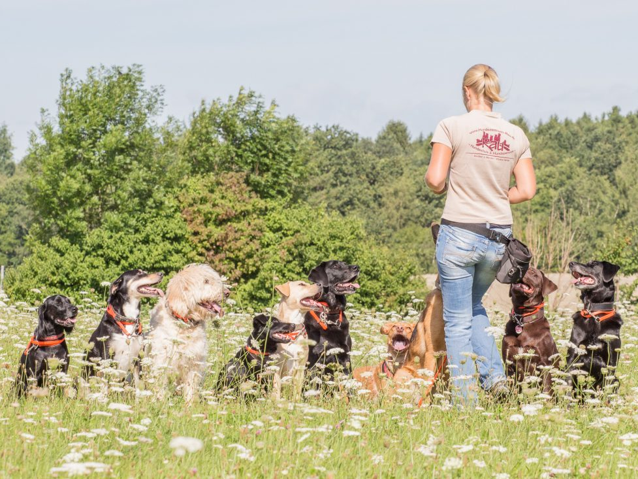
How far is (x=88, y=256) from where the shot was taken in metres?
54.2

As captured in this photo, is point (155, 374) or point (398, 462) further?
point (155, 374)

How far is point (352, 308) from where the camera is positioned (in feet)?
134

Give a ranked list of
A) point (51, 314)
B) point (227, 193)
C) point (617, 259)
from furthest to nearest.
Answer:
point (227, 193) → point (617, 259) → point (51, 314)

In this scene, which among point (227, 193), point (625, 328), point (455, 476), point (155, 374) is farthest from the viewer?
point (227, 193)

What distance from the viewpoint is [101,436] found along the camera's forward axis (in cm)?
852

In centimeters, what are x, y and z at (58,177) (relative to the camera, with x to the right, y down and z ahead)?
(-961, -229, 5746)

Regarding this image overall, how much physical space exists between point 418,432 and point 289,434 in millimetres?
1389

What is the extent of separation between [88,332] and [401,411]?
26.4ft

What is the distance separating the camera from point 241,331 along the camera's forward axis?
1745 cm

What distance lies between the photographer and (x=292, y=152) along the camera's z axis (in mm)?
77077

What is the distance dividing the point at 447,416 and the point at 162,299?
15.2ft

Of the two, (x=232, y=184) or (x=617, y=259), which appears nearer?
(x=617, y=259)

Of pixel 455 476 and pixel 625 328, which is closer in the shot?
pixel 455 476

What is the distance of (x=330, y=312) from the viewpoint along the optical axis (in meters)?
15.2

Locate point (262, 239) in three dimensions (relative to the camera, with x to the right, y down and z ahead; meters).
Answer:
(-2.15, 0.00, 59.58)

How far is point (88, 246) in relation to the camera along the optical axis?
55.3 meters

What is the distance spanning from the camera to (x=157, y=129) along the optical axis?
6353cm

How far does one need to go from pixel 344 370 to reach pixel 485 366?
7.75 ft

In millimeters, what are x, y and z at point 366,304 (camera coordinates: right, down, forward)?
(1601, 2172, 52238)

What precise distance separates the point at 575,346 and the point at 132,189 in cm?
4848

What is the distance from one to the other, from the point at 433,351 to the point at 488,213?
6.11 feet

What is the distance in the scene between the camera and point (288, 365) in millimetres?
14745
